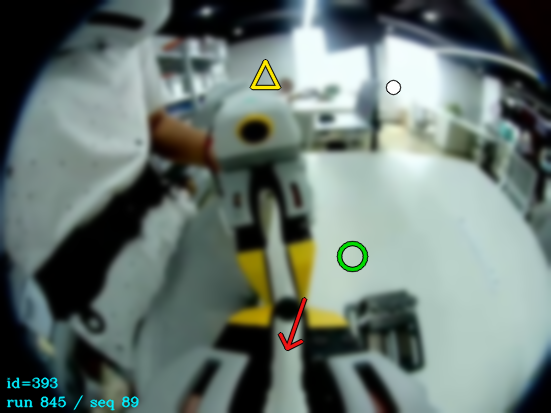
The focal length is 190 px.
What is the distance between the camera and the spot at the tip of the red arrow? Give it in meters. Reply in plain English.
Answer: 0.24 meters or so.
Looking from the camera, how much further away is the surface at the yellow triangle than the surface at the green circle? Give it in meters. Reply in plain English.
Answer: The gap is 3.04 meters.
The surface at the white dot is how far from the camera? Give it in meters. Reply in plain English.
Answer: Looks like 3.00 meters.
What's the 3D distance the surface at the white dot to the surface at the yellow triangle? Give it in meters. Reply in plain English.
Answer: Estimated: 2.96 meters.
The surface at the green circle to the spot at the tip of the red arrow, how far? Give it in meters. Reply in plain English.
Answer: They're about 0.23 meters apart.
